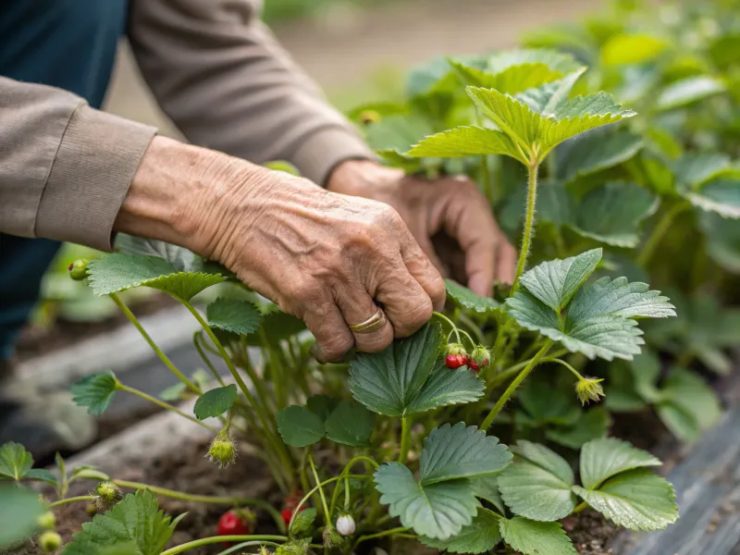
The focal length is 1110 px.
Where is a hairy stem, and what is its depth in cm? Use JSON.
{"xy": [208, 499], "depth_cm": 70.8}
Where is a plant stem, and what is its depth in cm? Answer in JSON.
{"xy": [244, 390], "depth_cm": 66.6}
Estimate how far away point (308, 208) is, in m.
0.647
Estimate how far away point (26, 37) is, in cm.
84.1
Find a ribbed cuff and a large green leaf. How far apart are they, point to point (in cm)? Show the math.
Ribbed cuff: pixel (92, 177), depth ≈ 66.5 cm
Large green leaf: pixel (145, 275), depth ≈ 62.7 cm
Offset across the image ≈ 7.1 cm
Depth offset = 66.5 - 62.7 = 3.8 cm
Total distance = √(offset across the image² + depth offset²) = √(7.1² + 3.8²) = 8.1 cm
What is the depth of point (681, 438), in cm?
83.7
